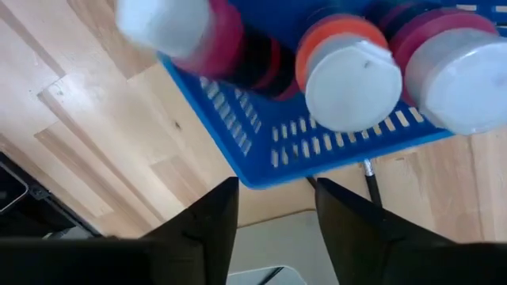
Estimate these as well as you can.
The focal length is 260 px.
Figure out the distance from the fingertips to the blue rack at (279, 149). I'd put it at 2.7 inches.
